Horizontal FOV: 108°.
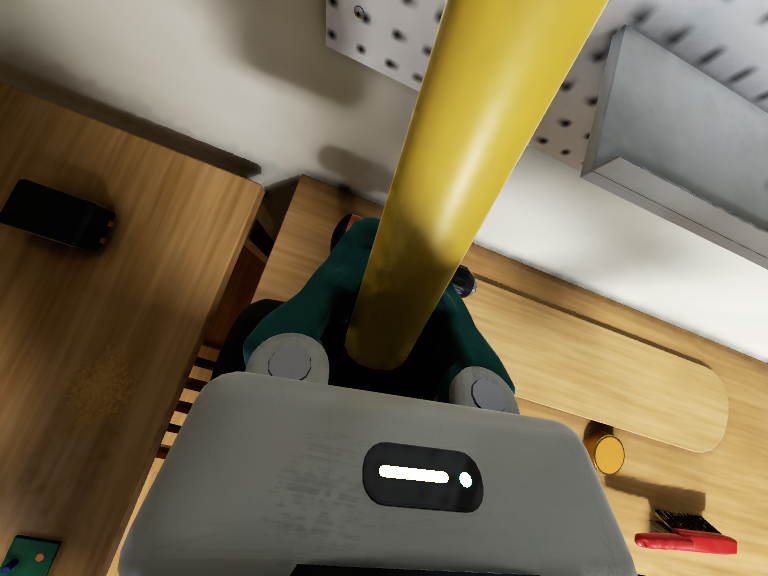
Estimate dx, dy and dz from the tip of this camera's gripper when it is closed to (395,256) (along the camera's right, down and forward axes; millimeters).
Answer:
(0, 12, -54)

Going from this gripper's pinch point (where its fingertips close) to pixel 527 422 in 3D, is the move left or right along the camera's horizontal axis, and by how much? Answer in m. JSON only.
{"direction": "right", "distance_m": 0.025}

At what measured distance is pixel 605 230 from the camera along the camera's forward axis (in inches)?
15.89

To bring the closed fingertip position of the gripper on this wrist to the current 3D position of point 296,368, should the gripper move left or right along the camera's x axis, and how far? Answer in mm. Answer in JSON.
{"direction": "left", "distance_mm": 22}

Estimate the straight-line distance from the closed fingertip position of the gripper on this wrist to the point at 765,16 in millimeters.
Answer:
228

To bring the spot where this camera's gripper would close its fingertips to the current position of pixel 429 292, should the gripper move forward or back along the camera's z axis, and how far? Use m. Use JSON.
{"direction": "back", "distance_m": 0.048}

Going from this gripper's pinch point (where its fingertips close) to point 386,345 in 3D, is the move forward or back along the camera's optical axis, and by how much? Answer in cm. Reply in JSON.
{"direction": "back", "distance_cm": 3.4}

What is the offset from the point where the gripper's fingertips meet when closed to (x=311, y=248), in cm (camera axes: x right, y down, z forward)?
(-13.5, -5.3, 39.5)

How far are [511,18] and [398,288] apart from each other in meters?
0.052

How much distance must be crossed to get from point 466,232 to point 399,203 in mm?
16

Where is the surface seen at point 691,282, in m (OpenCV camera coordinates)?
(0.510, -0.009, 0.468)

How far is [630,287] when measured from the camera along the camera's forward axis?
1.840 feet

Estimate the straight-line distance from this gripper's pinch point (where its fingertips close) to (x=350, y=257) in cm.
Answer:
3.0

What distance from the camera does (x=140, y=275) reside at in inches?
17.96

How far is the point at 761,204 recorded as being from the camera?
17.5 cm

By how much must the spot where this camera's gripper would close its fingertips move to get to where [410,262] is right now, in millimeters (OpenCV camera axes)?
(4, 13, -54)

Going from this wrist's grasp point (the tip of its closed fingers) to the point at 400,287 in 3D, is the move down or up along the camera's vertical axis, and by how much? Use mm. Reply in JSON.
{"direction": "down", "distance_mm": 19}

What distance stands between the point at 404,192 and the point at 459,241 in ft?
0.055

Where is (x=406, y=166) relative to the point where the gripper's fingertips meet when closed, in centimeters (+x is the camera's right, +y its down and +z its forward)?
(0.2, -0.5, -6.5)

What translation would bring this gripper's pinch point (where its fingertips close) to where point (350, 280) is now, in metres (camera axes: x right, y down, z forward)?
(-0.013, 0.017, -0.033)
